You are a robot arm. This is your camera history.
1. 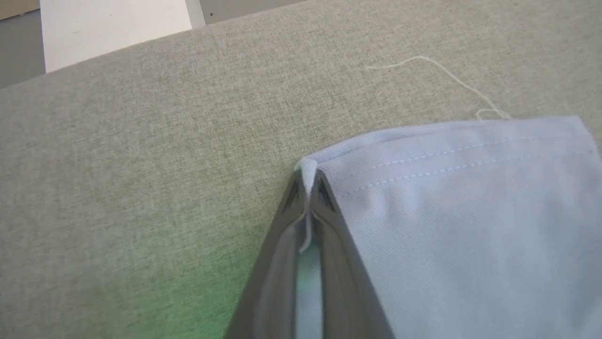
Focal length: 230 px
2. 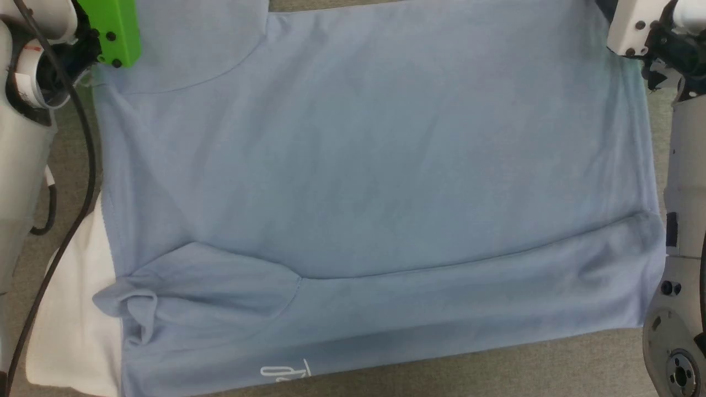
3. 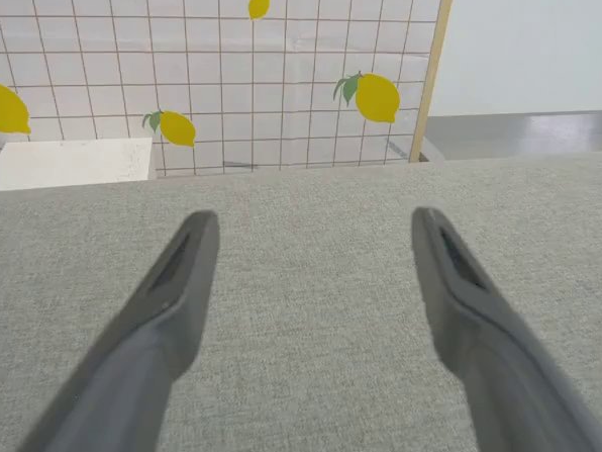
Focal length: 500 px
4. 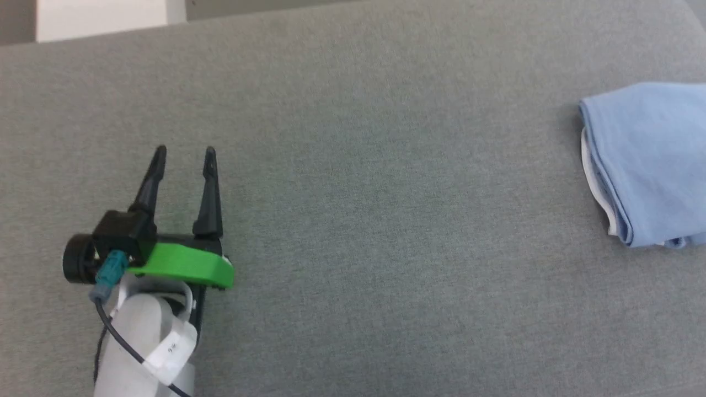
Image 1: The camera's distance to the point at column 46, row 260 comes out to 83 mm.
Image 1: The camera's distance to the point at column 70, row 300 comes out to 79 mm.
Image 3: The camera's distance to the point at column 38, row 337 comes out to 191 mm.
